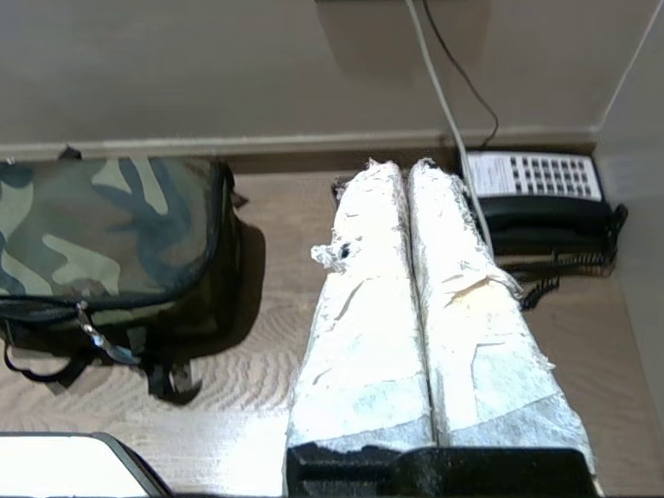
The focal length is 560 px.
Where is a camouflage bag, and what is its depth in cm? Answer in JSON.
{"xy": [86, 262], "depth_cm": 62.8}
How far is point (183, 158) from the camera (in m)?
0.70
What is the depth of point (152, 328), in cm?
65.7
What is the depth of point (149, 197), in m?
0.67
